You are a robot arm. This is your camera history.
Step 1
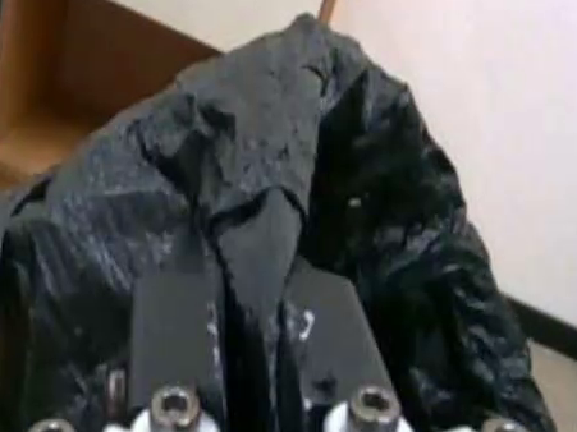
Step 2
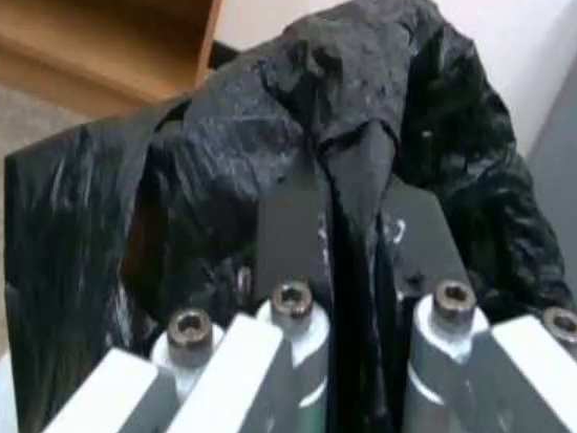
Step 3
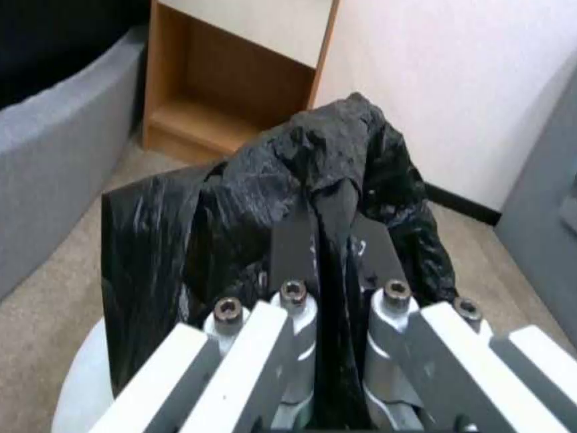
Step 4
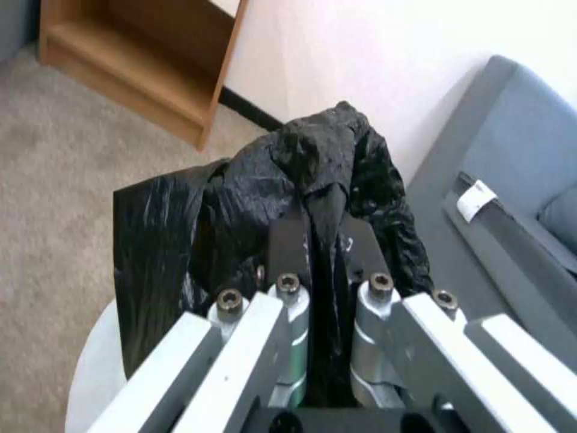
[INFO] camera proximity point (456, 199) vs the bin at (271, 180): The bin at (271, 180)
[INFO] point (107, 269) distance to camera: 46.8 centimetres
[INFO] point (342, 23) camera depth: 101.0 centimetres
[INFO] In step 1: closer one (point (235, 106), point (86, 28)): Point (235, 106)
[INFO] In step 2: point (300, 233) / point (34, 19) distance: 88.3 centimetres
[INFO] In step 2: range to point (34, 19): 83.9 centimetres
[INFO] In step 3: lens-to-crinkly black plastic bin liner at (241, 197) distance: 13.3 centimetres
